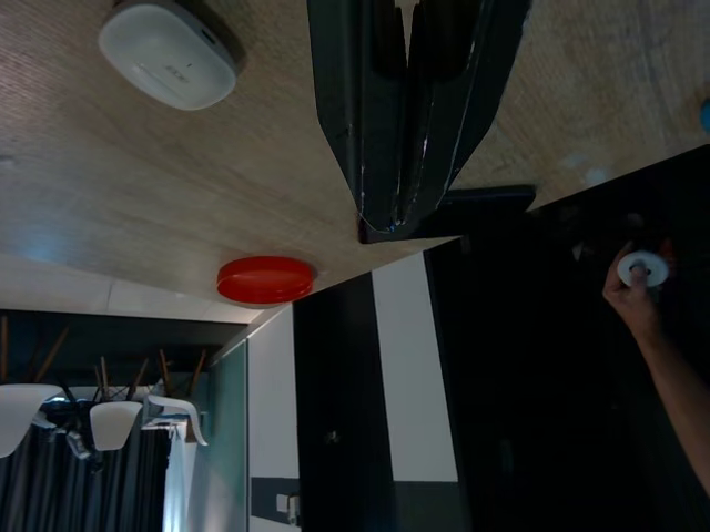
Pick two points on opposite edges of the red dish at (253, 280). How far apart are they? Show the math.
Actual size ≈ 12.0 cm
Edges: (216, 280), (313, 280)
Apparent size = 313 - 216 = 97 px
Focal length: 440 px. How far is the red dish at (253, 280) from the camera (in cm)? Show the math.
Depth = focal length × actual size / apparent size = 440 × 12.0 / 97 = 54.4 cm
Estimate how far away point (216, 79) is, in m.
0.218
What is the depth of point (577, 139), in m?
0.323
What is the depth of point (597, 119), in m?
0.301
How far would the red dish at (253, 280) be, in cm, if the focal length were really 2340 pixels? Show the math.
Depth = focal length × actual size / apparent size = 2340 × 12.0 / 97 = 289.5 cm
